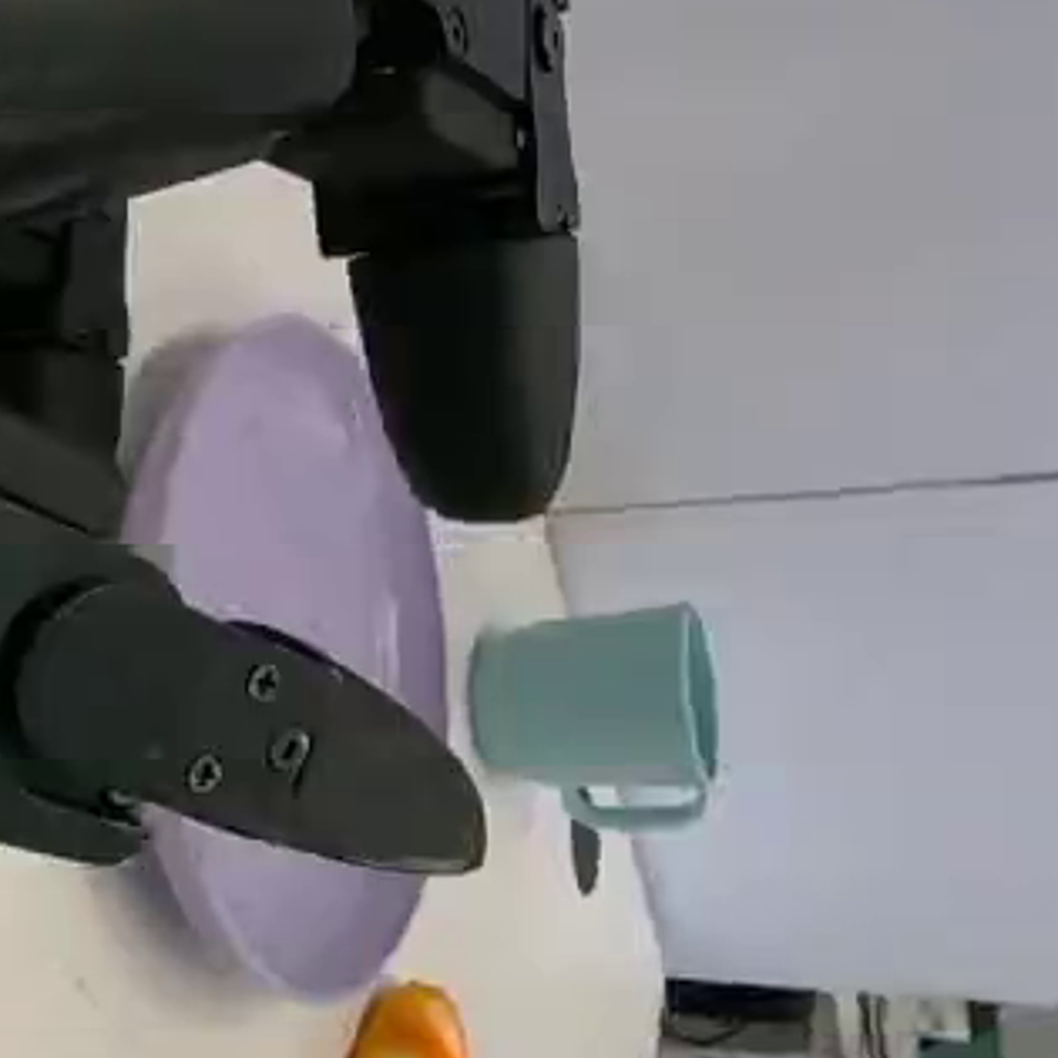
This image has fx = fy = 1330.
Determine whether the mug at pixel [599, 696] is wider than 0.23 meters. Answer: No.
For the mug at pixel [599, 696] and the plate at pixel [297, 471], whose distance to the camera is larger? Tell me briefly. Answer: Probably the mug.
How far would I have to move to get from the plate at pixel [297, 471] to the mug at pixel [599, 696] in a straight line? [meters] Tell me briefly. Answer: Straight line: 0.203 meters.
